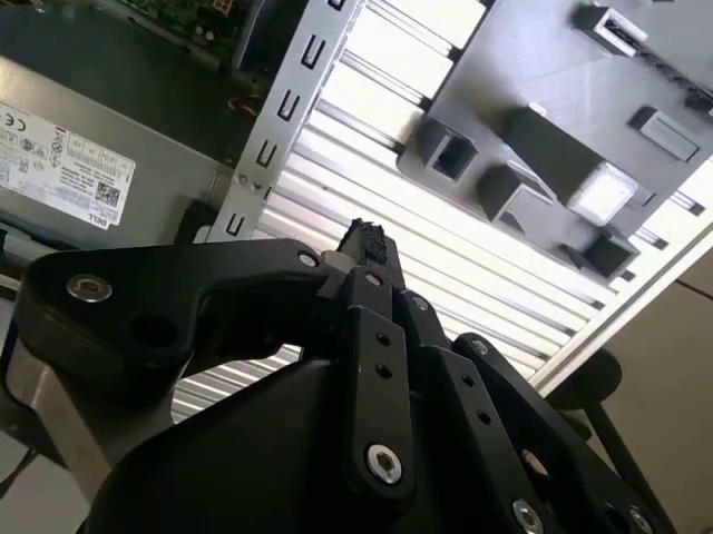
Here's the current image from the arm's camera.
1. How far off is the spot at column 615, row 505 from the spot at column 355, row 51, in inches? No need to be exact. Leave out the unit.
12
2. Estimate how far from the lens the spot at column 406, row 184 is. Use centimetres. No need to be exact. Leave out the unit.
37
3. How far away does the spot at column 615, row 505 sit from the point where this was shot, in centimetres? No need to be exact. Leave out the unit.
8
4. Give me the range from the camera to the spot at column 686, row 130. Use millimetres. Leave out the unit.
329
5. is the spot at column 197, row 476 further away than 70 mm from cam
No
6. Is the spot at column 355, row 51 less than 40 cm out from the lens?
Yes
